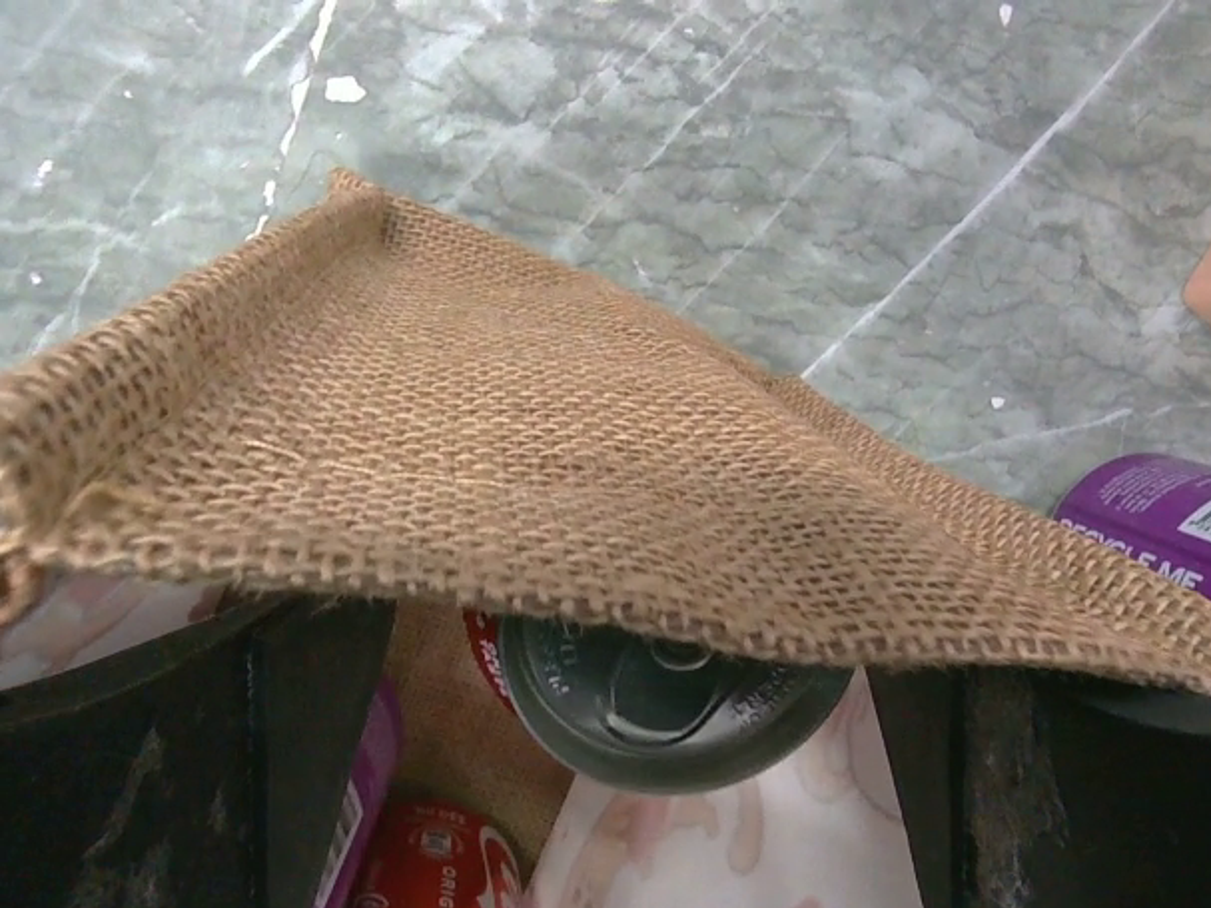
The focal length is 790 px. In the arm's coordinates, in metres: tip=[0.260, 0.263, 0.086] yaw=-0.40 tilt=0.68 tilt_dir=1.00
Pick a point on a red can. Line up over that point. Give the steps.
Red can: at (435, 893)
Spot straight below the gripper: (637, 561)
Offset right in the picture: about -0.047 m
Offset up in the picture: about -0.095 m
Picture right, in the arm's axes = (cos(yaw), sin(yaw)) = (cos(-0.40), sin(-0.40)) = (0.921, -0.389)
Picture up, in the arm's axes = (-sin(yaw), cos(yaw)) = (0.389, 0.921)
Move = offset right * picture right + offset up * picture up = -0.047 * (0.921, -0.389) + (-0.095) * (0.389, 0.921) = (-0.080, -0.069) m
New position = tip + move = (0.260, 0.263) + (-0.080, -0.069) = (0.180, 0.194) m
Distance to move = sqrt((-0.080)^2 + (-0.069)^2) = 0.106 m
Lined up to begin with (within 0.02 m)? 0.106 >= 0.02, so no
